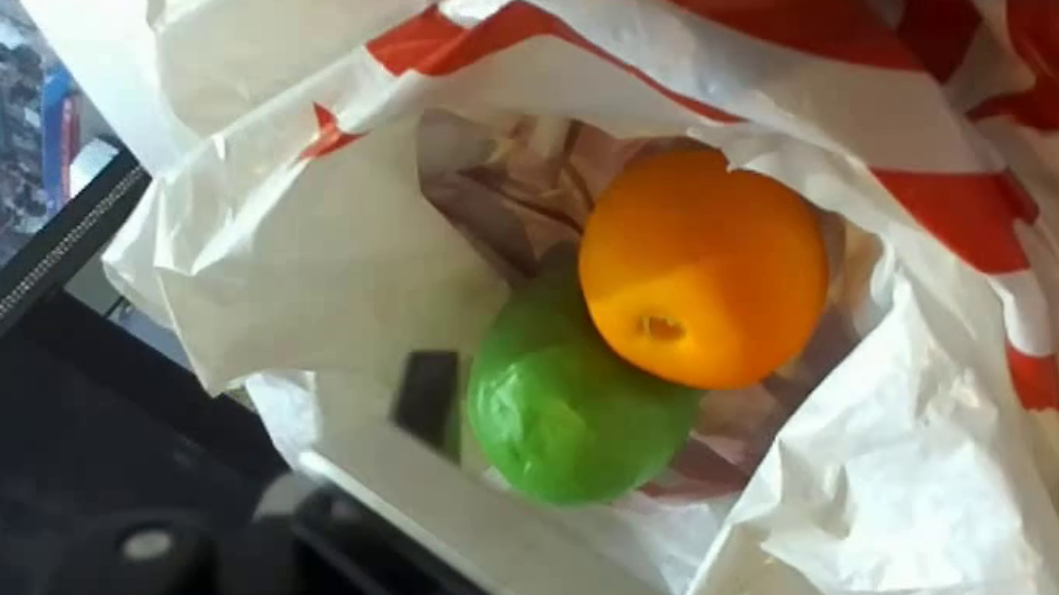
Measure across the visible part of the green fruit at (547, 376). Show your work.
Actual size ≈ 7.3 cm
Edges: (495, 319), (644, 483)
Size in pixels = √((644 − 495)² + (483 − 319)²) = 222 px
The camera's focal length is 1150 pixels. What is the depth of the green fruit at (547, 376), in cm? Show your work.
Depth = focal length × actual size / size in pixels = 1150 × 7.3 / 222 = 37.8 cm
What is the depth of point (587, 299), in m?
0.35
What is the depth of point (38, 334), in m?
1.09
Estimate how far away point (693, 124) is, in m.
0.30
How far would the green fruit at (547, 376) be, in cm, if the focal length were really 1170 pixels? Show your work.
Depth = focal length × actual size / size in pixels = 1170 × 7.3 / 222 = 38.5 cm
